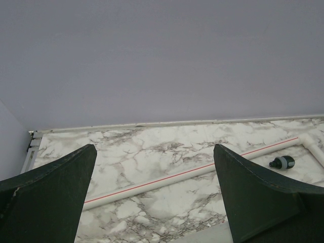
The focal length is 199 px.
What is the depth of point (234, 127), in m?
0.666
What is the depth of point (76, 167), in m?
0.117
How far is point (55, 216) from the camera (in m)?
0.095
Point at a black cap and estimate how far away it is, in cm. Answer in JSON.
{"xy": [282, 162], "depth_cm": 55.0}
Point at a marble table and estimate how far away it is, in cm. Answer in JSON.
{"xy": [177, 202], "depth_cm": 50.7}
